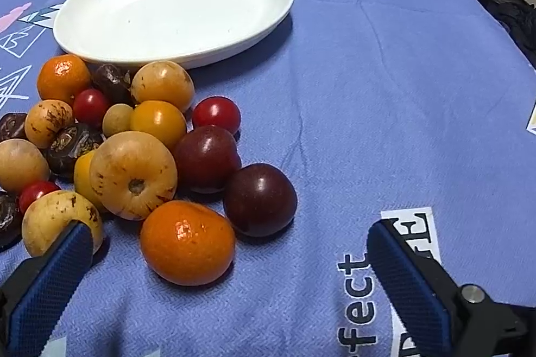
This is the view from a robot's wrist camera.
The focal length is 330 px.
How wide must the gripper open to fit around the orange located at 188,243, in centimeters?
About 4.7 centimeters, judging by the image.
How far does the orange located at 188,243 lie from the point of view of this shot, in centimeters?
14.3 centimeters.
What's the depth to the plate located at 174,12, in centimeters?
It's roughly 35.3 centimeters from the lens.
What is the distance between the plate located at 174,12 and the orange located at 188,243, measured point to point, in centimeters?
My estimate is 28.1 centimeters.
